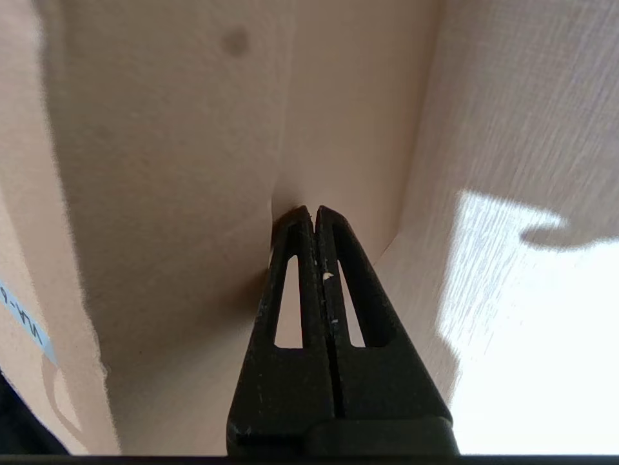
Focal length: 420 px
<question>Compute the norm of the vector from point <449, 154> to point <438, 229>. In mm, please. Reply in plain English.</question>
<answer>The Euclidean distance from point <449, 154> to point <438, 229> measures 47 millimetres.</answer>
<question>Find out if point <572, 164> is farther than 96 millimetres from the camera</question>
<answer>yes</answer>
<question>What depth would a depth sensor at the camera report for point <542, 52>? In mm, please. Reply in plain English.</question>
<answer>The camera depth at point <542, 52> is 166 millimetres.</answer>
<question>Based on this photo, what's the distance between point <572, 164> and point <610, 234>? In mm, please. Reply in plain English.</question>
<answer>A string stretched from point <572, 164> to point <610, 234> would measure 37 millimetres.</answer>
<question>Point <563, 41> and point <438, 229>: which of them is farther from the lens? Reply in plain English.</question>
<answer>Between point <563, 41> and point <438, 229>, the greater distance from the camera belongs to point <438, 229>.</answer>
<question>So how far away from us is point <432, 132> in this picture? In mm, please. Reply in plain English.</question>
<answer>The photo places point <432, 132> at a depth of 210 millimetres.</answer>
